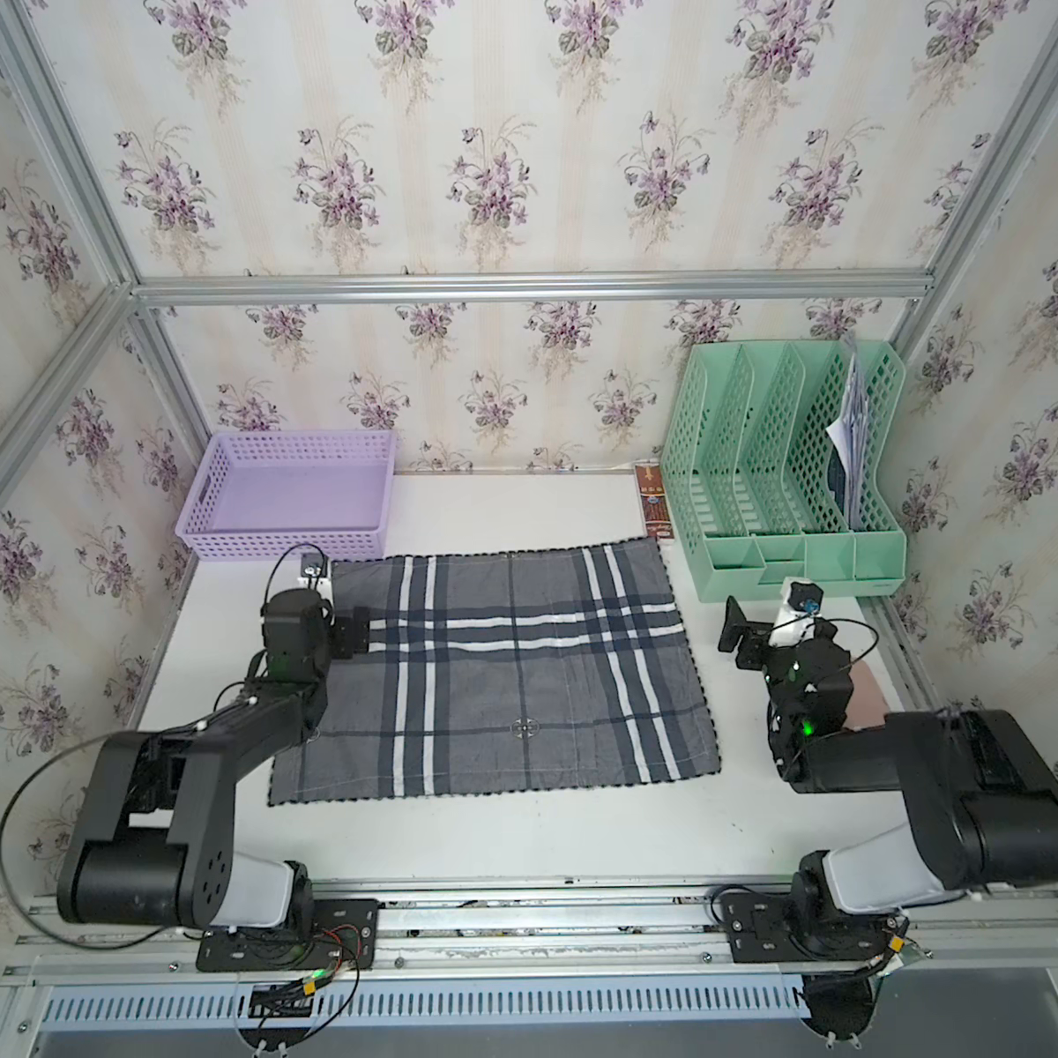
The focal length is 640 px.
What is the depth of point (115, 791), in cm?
45.3
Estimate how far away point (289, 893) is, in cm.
63.8
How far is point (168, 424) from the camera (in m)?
1.111
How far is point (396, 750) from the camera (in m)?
0.889
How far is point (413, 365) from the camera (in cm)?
109.9
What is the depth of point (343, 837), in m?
0.955
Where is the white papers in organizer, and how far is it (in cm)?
(845, 436), 93.6 cm
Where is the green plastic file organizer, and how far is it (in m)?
(784, 465), 1.090 m
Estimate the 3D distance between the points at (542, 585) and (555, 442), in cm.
31.3
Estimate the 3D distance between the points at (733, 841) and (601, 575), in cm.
43.5
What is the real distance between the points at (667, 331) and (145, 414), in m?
0.865
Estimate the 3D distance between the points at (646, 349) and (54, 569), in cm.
93.3
